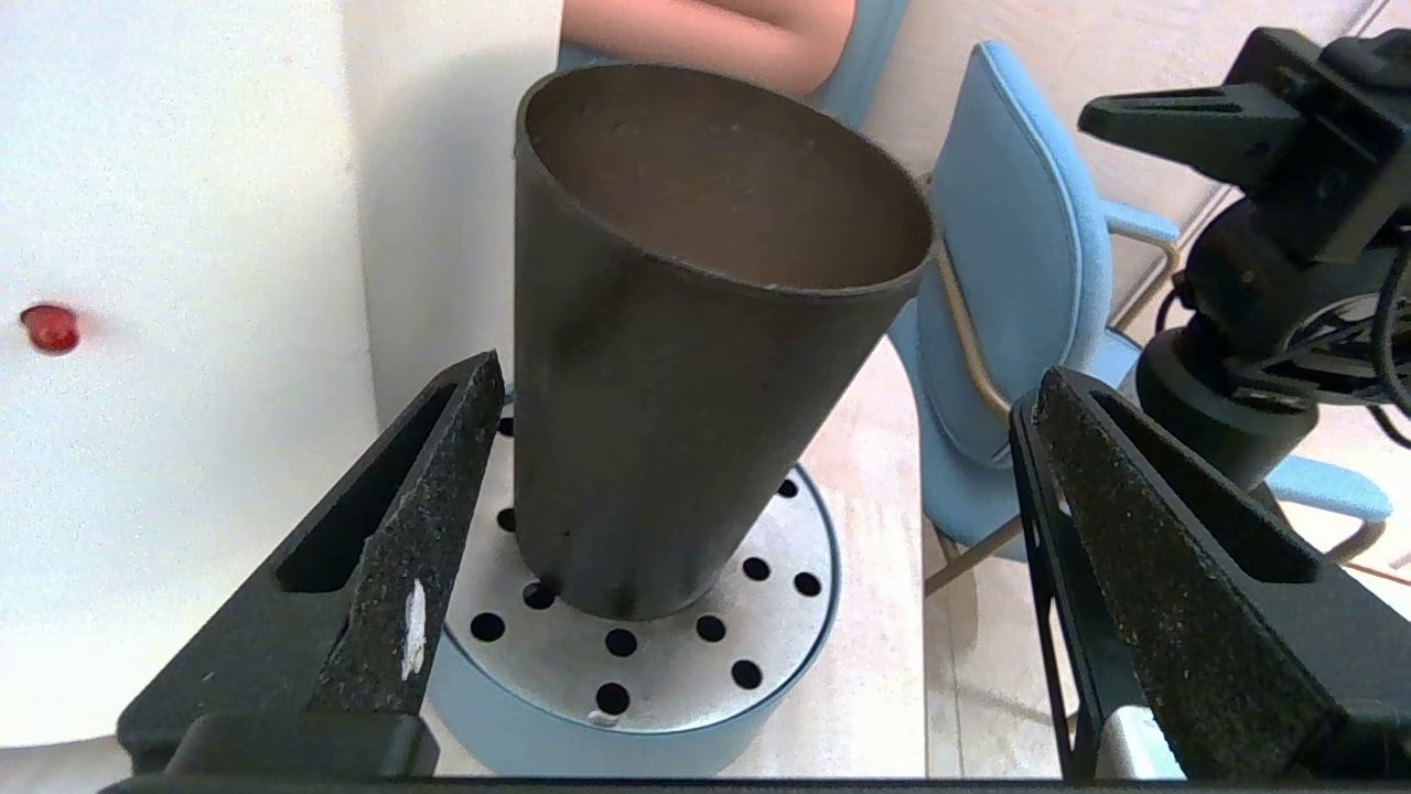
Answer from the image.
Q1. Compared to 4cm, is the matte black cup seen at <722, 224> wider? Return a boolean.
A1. True

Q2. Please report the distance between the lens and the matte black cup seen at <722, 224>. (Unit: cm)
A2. Roughly 16.0cm.

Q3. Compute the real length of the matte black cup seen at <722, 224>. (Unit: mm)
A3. I'd put the matte black cup seen at <722, 224> at 108mm.

